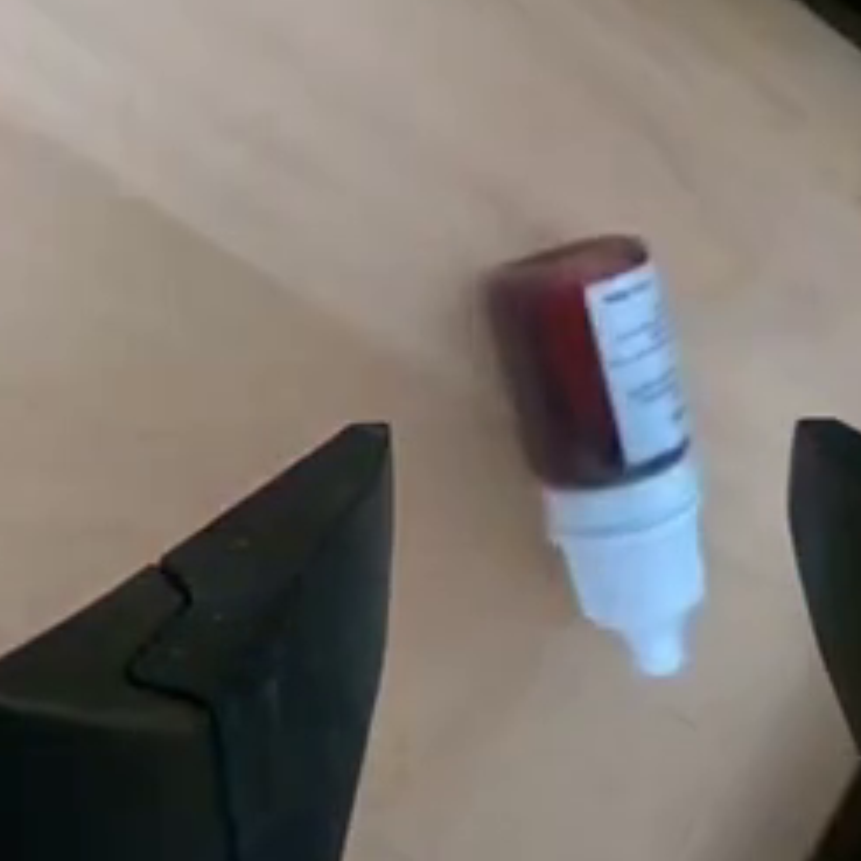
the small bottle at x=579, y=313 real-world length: 4.9 centimetres.
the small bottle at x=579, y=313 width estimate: 1.6 centimetres.
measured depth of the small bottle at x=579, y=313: 11.6 centimetres.
